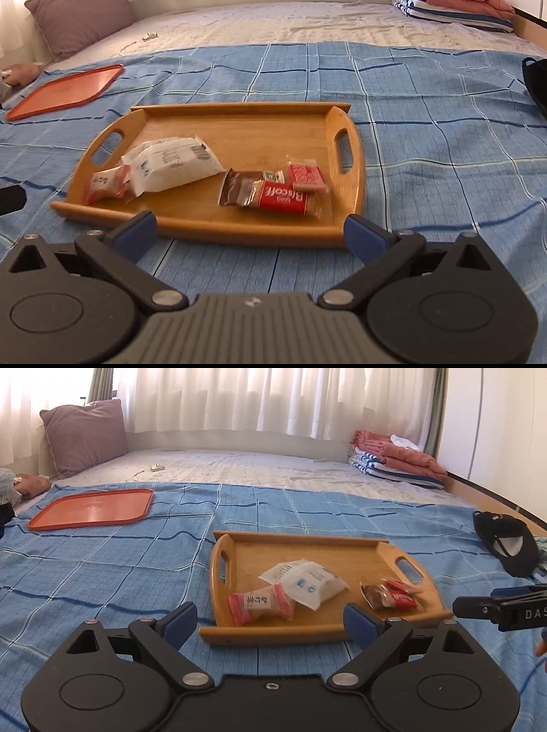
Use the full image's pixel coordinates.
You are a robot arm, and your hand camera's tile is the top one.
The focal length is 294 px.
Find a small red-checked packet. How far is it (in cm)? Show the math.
Pixel: (306, 175)
Endpoints: (289, 175), (323, 178)
Size in pixels = sqrt((323 - 289)^2 + (178 - 175)^2) = 34 px
Real size: about 3.7 cm
Depth = focal length * real size / size in pixels = 294 * 3.7 / 34 = 32.0 cm
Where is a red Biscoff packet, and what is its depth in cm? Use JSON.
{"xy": [285, 200], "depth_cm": 28.9}
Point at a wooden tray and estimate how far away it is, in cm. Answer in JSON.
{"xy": [241, 124], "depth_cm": 44.8}
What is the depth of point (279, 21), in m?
1.066
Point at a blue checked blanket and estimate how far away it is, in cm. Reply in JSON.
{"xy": [434, 136], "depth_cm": 37.1}
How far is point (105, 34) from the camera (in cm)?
138.7
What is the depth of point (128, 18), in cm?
154.4
